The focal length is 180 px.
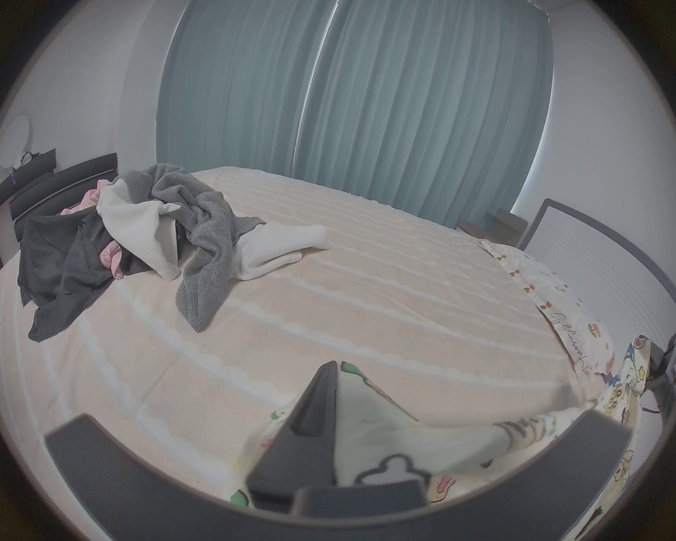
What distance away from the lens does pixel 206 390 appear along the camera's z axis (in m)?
0.118

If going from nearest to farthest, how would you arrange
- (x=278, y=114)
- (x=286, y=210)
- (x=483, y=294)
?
(x=483, y=294) → (x=286, y=210) → (x=278, y=114)

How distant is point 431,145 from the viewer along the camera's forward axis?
960mm

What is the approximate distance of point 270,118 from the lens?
1011 millimetres

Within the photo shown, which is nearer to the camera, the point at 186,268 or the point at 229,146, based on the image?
the point at 186,268

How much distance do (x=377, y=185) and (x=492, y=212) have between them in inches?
37.47

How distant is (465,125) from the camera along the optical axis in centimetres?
82.6

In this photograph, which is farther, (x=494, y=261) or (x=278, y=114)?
(x=278, y=114)

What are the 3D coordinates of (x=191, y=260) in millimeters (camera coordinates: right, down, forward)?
(-186, -13, 196)

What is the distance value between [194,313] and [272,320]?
0.087 metres

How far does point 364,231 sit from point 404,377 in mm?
401

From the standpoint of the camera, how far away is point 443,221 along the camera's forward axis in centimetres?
122.4

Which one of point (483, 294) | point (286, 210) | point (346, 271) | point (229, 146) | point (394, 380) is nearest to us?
point (394, 380)

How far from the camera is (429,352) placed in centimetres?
21.0

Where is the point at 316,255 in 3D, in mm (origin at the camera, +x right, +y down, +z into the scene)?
(-37, -27, 337)

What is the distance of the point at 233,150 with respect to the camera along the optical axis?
3.828 ft

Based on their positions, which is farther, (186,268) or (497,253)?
(497,253)

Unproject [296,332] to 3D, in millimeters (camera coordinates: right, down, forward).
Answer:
(-45, 69, 195)

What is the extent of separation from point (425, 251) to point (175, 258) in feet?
1.865

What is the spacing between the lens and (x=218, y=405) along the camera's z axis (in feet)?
0.368

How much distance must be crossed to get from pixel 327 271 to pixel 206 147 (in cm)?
175.1

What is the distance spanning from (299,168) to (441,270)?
117.3 cm

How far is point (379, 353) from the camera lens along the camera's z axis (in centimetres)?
19.5
